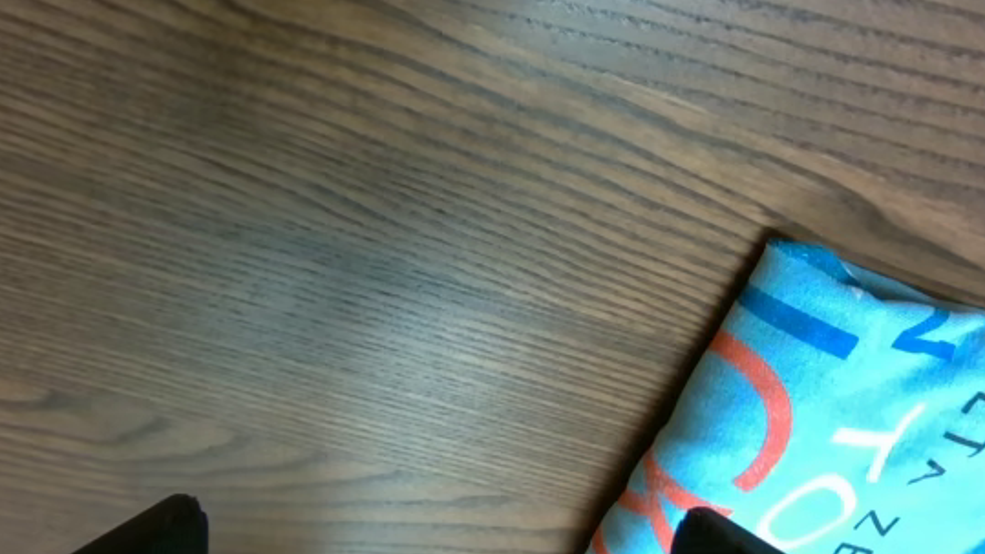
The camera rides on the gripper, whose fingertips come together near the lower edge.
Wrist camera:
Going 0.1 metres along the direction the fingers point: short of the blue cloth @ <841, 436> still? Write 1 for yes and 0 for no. 0
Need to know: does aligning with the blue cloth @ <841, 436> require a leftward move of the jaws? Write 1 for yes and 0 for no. 0
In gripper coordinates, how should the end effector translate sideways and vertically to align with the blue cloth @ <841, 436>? right 0.129 metres, then down 0.045 metres
